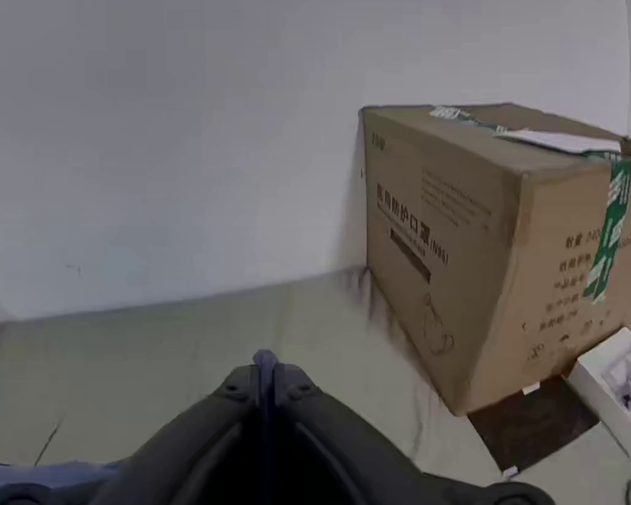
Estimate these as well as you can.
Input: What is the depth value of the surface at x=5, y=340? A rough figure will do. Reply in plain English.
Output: The z-distance from the camera to the surface at x=5, y=340 is 33 in.
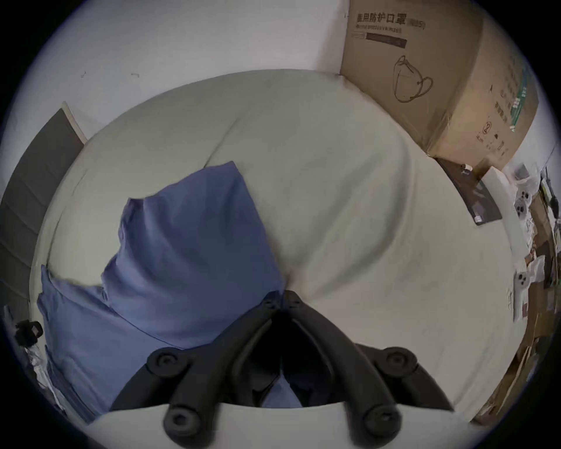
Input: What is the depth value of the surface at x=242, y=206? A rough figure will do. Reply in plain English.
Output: The z-distance from the camera to the surface at x=242, y=206 is 6 in.
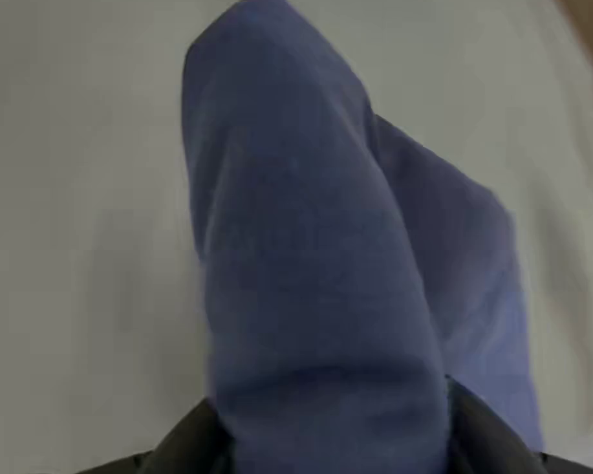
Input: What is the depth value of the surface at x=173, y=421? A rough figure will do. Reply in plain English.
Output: The z-distance from the camera to the surface at x=173, y=421 is 5 in.
